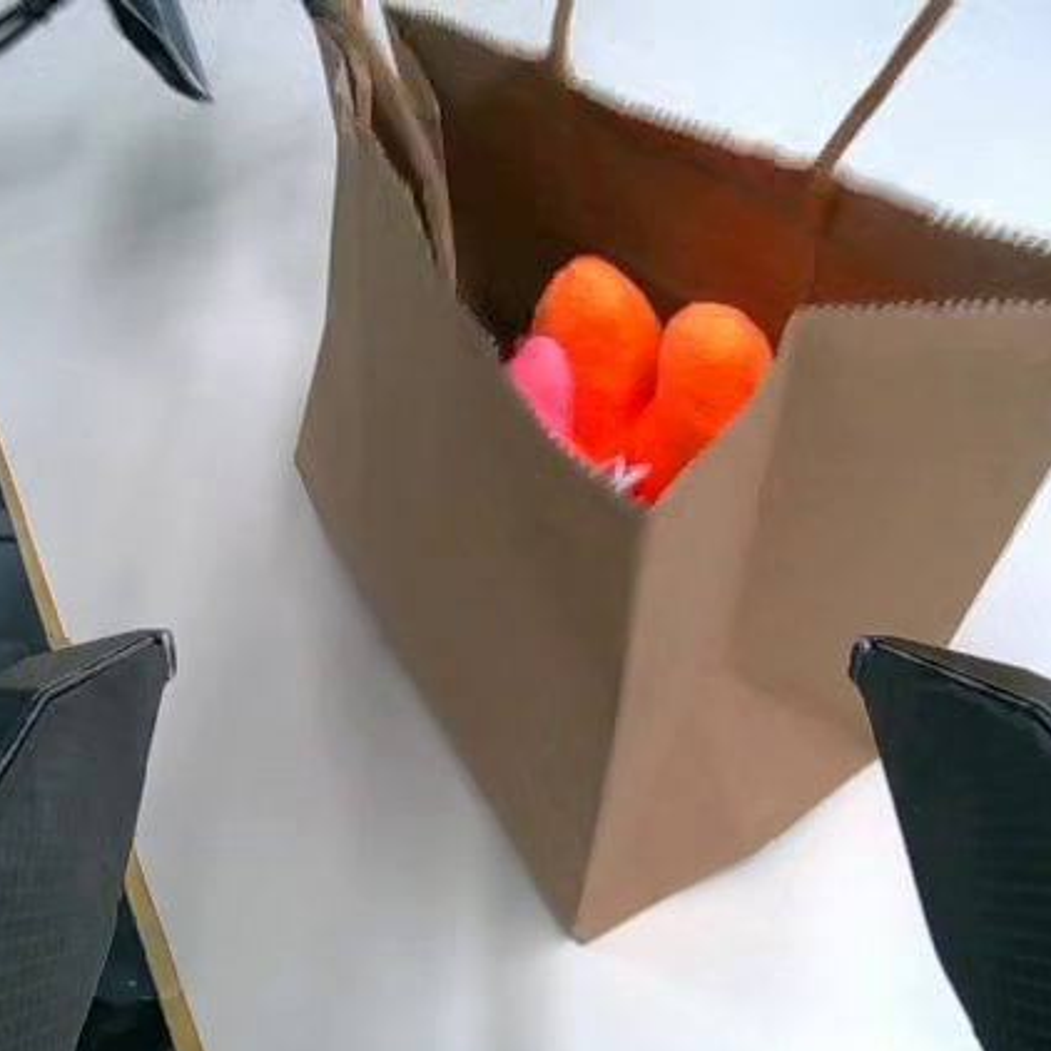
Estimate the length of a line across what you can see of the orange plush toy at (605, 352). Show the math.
Real size ~ 4.4 cm
Opposite edges: (572, 262), (631, 421)
Size in the image = sqrt((631 - 572)**2 + (421 - 262)**2) = 170 px
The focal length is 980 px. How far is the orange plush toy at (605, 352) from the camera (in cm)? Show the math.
Distance = focal length * real size / size in the image = 980 * 4.4 / 170 = 25.4 cm
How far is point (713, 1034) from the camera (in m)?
0.209
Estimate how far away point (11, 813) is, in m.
0.066
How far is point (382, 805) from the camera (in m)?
0.253
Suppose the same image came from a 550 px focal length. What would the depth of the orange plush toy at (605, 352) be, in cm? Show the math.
Distance = focal length * real size / size in the image = 550 * 4.4 / 170 = 14.2 cm
